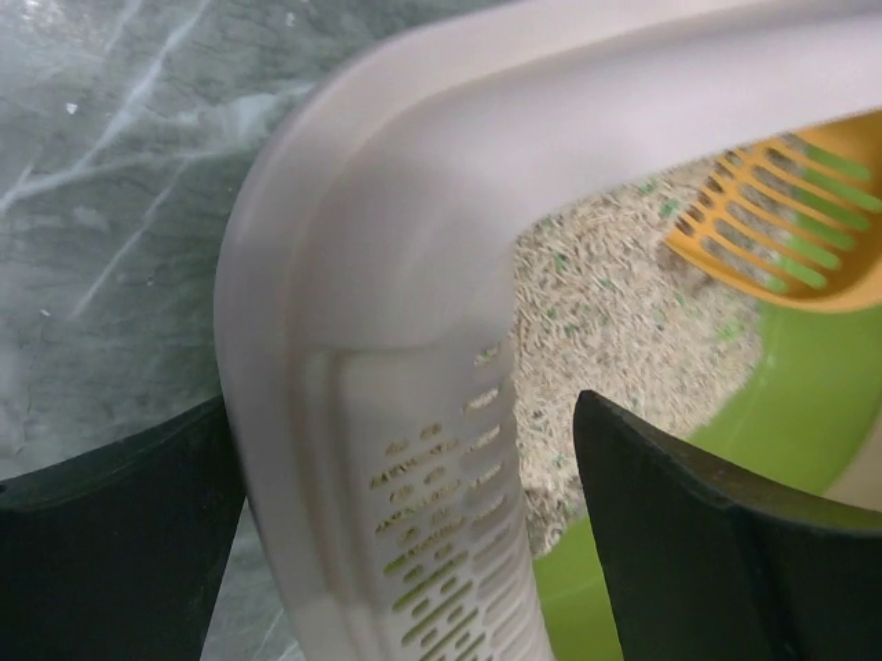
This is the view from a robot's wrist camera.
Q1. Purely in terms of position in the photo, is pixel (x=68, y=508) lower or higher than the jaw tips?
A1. Lower.

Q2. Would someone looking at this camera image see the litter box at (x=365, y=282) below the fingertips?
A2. No.

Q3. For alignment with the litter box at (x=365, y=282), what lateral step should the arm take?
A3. Left by 0.008 meters.

